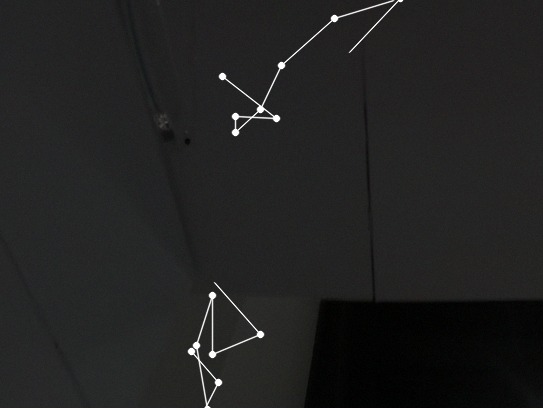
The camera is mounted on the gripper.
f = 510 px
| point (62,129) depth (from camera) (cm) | 62.1 |
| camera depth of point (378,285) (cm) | 92.0 |
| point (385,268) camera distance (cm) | 90.2 |
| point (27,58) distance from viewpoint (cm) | 57.0 |
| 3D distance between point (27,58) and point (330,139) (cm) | 44.3 |
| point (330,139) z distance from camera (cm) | 81.6 |
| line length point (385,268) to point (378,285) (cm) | 3.7 |
